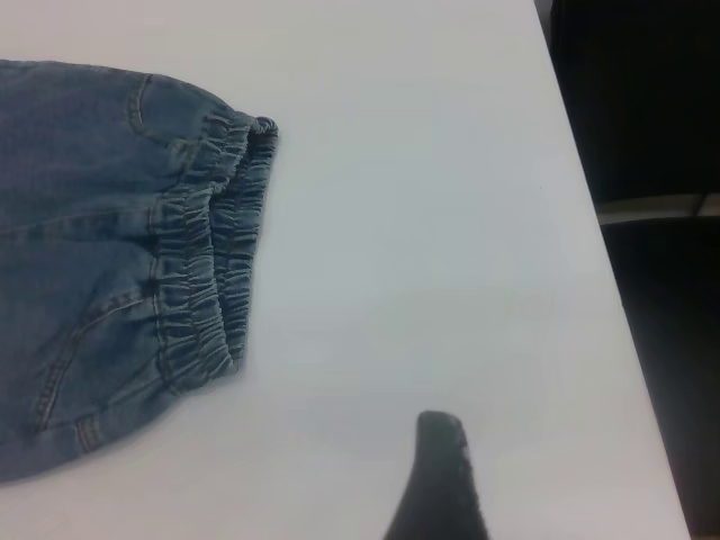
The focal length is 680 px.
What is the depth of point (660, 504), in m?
0.383
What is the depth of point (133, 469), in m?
0.404
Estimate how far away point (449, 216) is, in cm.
49.7
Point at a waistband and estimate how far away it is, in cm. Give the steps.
Location: (207, 264)
Opposite edges: (157, 243), (251, 258)
Size in pixels = √((251 − 157)² + (258 − 243)²) = 95 px
Actual size ≈ 6.6 cm
Depth = focal length × actual size / size in pixels = 680 × 6.6 / 95 = 47.2 cm
